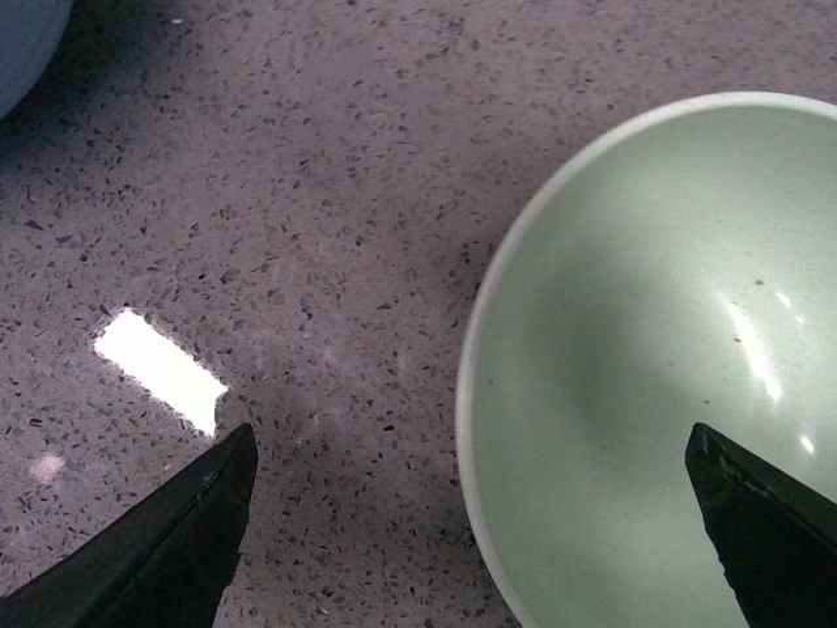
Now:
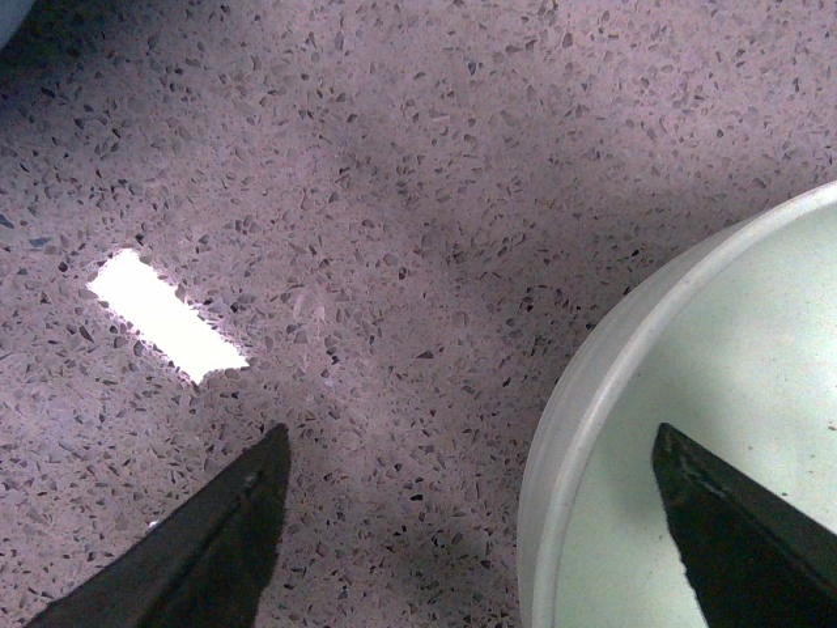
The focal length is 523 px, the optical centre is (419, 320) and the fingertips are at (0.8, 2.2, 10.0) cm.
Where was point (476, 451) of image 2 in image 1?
[435, 384]
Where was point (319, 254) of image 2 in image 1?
[289, 231]
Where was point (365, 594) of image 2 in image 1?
[352, 516]
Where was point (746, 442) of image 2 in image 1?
[665, 358]
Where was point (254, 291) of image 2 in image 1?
[238, 264]
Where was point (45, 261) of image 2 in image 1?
[68, 254]
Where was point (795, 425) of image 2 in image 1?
[706, 340]
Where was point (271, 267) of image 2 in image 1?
[251, 244]
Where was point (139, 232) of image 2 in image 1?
[142, 225]
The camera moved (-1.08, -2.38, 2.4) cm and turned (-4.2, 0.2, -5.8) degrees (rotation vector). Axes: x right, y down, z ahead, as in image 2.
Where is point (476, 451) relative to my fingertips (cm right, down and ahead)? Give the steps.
In image 1: (435, 384)
Lens distortion: small
With the camera's turn undone = (435, 384) rotated by (4.2, -0.2, 5.8) degrees = (429, 347)
Disparity in y = 347 - 451 = -104 px
Pixels from centre = 347 - 320 = 27 px
Depth = (focal length × move down - pixels from centre × move ahead) / disparity = (523 × (-2.38) - 27 × 2.4) / (-104) = (-1244.74 - 64.8) / (-104) = -1309.54 / (-104) = 12.6 cm
Right of the camera = (x - centre x) × depth / focal length = (476 - 419) × 12.6 / 523 = 1.4 cm
Down from the camera = (y - centre y) × depth / focal length = (451 - 320) × 12.6 / 523 = 3.2 cm
Offset = (right, down, depth) - fingertips = (1.4, 3.2, 12.6) - (0.8, 2.2, 10.0) = (0.6, 1.0, 2.6) cm
Would the fingertips close on that exact spot? no
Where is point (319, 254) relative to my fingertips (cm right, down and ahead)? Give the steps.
In image 1: (289, 231)
Lens distortion: small
With the camera's turn undone = (289, 231) rotated by (4.2, -0.2, 5.8) degrees = (297, 178)
Disparity in y = 178 - 254 = -76 px
Pixels from centre = 178 - 320 = -142 px
Depth = (focal length × move down - pixels from centre × move ahead) / disparity = (523 × (-2.38) - (-142) × 2.4) / (-76) = (-1244.74 - (-340.8)) / (-76) = -903.94 / (-76) = 11.9 cm
Right of the camera = (x - centre x) × depth / focal length = (319 - 419) × 11.9 / 523 = -2.3 cm
Down from the camera = (y - centre y) × depth / focal length = (254 - 320) × 11.9 / 523 = -1.5 cm
Offset = (right, down, depth) - fingertips = (-2.3, -1.5, 11.9) - (0.8, 2.2, 10.0) = (-3.1, -3.7, 1.9) cm
Would the fingertips close on that exact spot? no
